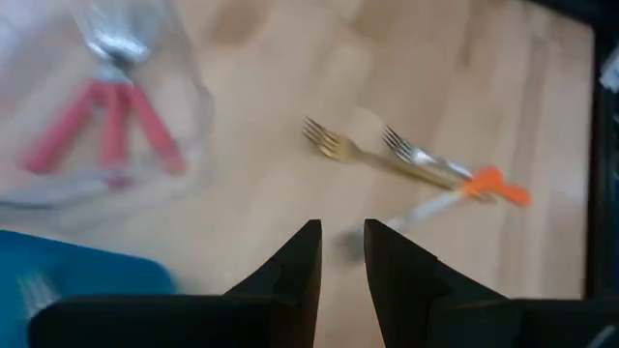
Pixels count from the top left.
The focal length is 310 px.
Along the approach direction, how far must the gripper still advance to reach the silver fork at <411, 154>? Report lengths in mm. Approximately 224 millimetres.
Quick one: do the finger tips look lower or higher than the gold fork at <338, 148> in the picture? Lower.
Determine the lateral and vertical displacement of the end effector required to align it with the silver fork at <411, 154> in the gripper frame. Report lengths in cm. Right by 9.4 centimetres and down by 3.5 centimetres.
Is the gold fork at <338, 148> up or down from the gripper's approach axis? Down.
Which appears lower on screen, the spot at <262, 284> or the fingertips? The spot at <262, 284>.
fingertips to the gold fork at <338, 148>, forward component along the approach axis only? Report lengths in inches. Approximately 8.4 inches.
